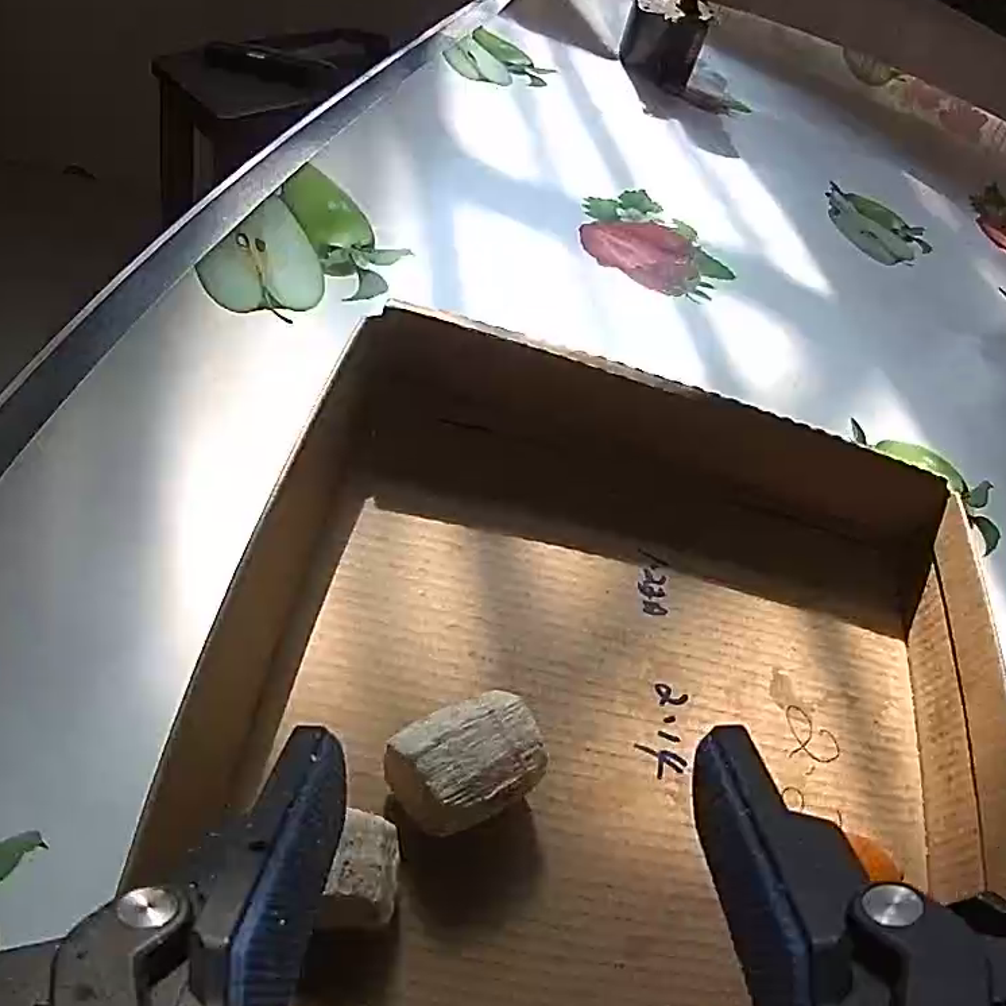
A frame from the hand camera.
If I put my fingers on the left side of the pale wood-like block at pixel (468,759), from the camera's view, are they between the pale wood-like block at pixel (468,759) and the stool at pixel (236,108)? yes
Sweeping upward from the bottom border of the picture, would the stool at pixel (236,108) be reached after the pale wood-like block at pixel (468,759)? yes
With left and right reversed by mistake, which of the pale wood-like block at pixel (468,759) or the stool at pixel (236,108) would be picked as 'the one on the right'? the stool
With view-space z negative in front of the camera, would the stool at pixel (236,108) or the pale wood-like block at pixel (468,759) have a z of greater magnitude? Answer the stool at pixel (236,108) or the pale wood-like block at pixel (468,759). the stool
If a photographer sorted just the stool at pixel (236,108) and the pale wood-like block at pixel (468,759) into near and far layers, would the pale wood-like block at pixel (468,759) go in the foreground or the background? the foreground
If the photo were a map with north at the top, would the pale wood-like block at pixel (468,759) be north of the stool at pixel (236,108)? no
